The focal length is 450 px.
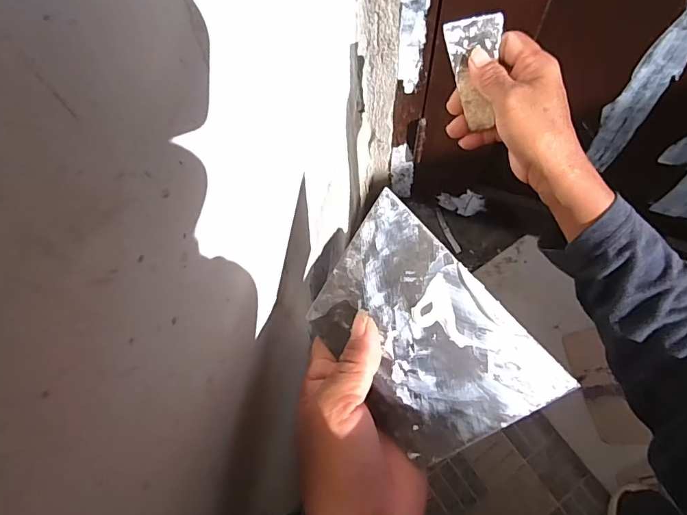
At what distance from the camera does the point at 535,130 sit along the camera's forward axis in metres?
0.33

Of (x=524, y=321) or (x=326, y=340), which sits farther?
(x=524, y=321)

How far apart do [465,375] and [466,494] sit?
1.702 feet

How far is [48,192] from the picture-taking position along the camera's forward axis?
0.11m

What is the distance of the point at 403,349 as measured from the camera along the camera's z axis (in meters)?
0.26

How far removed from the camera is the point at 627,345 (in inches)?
14.45

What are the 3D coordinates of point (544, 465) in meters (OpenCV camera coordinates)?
(0.304, 0.312, 0.669)

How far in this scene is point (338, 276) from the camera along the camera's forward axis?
0.937 feet

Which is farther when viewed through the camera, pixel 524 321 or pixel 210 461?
pixel 524 321

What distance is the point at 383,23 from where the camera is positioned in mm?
505

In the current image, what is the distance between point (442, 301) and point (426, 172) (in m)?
0.63

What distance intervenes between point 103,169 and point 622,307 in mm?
371

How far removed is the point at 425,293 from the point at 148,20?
186 millimetres

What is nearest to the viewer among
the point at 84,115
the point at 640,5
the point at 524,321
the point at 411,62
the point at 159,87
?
the point at 84,115

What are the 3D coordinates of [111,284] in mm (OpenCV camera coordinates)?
(-70, 8, 141)

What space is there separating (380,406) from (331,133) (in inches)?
14.16

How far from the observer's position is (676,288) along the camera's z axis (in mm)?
327

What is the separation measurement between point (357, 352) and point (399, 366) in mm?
27

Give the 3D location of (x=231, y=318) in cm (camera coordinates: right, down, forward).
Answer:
(-6.0, 3.3, 25.0)

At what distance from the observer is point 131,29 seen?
128 mm

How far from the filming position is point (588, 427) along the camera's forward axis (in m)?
0.69

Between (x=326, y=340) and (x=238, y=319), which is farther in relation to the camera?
(x=326, y=340)

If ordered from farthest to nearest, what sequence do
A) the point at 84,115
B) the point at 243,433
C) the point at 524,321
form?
1. the point at 524,321
2. the point at 243,433
3. the point at 84,115
